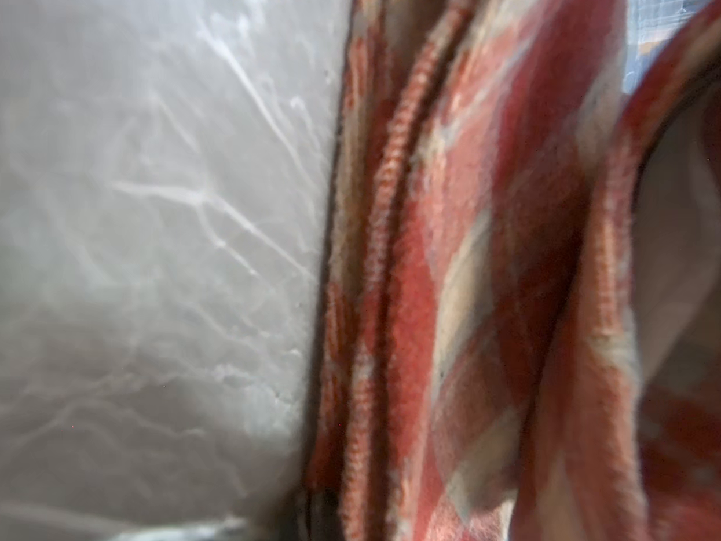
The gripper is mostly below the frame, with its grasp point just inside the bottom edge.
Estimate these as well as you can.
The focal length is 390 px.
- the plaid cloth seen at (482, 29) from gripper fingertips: 0.104 m
